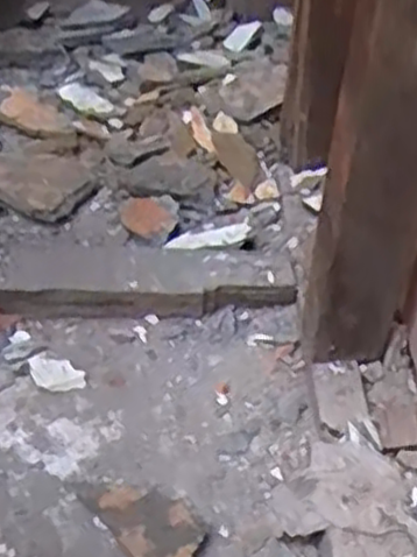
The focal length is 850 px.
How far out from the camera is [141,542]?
3.284 ft

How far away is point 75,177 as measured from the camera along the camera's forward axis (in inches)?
64.88

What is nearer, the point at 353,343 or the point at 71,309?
the point at 353,343

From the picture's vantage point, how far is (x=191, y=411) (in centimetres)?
124.3

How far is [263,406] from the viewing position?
1.25 meters

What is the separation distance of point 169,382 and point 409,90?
55.4 centimetres

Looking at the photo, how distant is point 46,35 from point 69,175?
625mm

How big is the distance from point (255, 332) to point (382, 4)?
58.1cm

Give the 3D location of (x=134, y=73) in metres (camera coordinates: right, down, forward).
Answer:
(-0.168, -0.454, 2.012)

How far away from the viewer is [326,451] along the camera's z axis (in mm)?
1113

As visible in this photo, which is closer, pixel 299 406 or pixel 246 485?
pixel 246 485

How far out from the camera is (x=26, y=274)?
1.38m

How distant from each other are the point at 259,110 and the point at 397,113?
2.276 feet

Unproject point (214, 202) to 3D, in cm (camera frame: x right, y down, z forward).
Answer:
(1.2, -13.7, 160.4)

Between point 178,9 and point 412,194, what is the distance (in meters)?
1.38

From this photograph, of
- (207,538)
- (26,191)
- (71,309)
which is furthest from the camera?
(26,191)

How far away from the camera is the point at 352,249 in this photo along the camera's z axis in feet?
3.71

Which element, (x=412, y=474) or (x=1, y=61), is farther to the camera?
(x=1, y=61)

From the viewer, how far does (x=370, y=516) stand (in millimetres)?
1008

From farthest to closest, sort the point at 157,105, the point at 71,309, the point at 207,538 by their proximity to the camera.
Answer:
the point at 157,105, the point at 71,309, the point at 207,538

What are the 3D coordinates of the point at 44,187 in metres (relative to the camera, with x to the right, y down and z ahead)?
(-0.292, -0.159, 1.555)

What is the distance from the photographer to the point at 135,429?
47.69 inches

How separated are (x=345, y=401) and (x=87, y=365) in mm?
400
